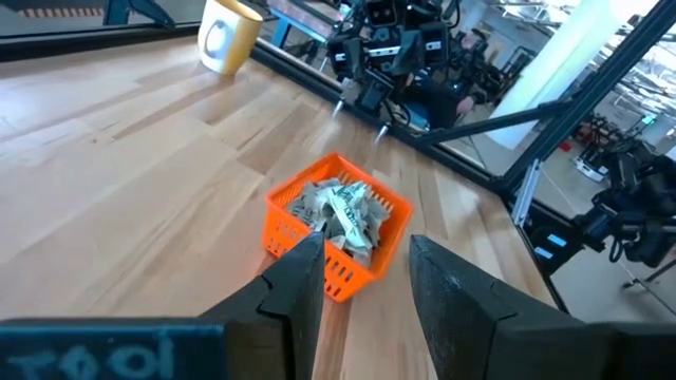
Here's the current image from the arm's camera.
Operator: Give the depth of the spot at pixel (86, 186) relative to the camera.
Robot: About 27 centimeters
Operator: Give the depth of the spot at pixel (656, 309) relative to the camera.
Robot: About 254 centimeters
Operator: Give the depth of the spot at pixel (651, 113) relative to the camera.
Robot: About 299 centimeters
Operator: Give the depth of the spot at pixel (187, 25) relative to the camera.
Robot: About 63 centimeters
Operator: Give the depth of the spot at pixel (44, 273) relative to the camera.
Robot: About 21 centimeters
